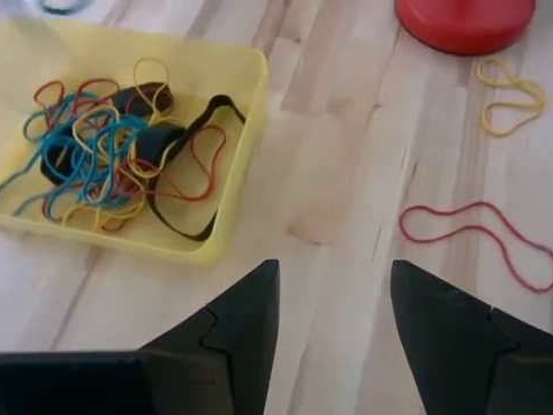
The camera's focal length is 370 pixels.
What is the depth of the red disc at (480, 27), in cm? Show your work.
Physical span ≈ 12.3 cm
Edges: (406, 27), (524, 27)
Span in the image = 524 - 406 = 118 px
Distance = focal length * physical span / span in the image = 370 * 12.3 / 118 = 38.6 cm
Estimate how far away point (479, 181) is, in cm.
34.1
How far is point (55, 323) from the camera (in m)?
0.293
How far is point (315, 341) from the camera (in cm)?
28.9
